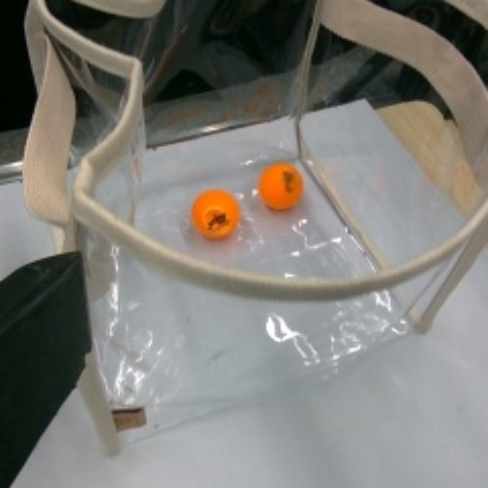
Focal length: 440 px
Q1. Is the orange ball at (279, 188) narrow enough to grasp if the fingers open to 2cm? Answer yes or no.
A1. No

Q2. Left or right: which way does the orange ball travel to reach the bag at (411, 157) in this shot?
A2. Right

